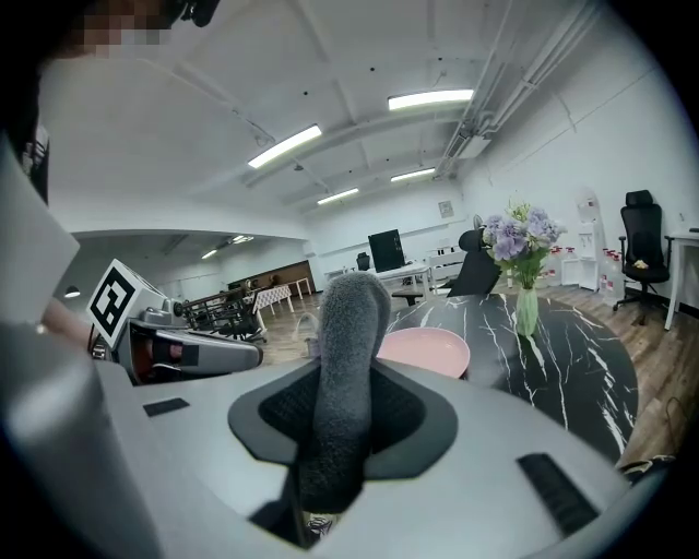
- Please compute the straight-line distance between the cloth at pixel column 347, row 351 and the plate at pixel column 427, row 351. In cm, please.
- Approximately 40 centimetres.
- Tell which is farther away: the plate at pixel column 427, row 351 or the cloth at pixel column 347, row 351.
- The plate, by depth.
- Does point column 282, row 334 appear deeper in the image than point column 339, row 168? Return a boolean.
- false
- If you measured straight from point column 279, row 221 to point column 339, row 168 with a ruler, what would you get? In cm, please.
- Approximately 224 centimetres.
